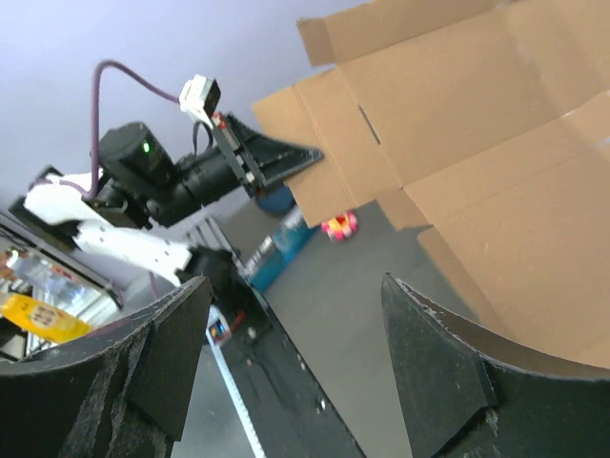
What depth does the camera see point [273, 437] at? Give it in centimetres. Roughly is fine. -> 52
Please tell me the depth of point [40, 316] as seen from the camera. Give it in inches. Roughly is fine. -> 31
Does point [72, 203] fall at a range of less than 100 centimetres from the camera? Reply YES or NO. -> YES
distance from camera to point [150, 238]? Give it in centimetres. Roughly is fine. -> 61
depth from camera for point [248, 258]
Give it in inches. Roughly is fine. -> 31
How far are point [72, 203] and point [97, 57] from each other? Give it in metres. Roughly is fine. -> 0.34
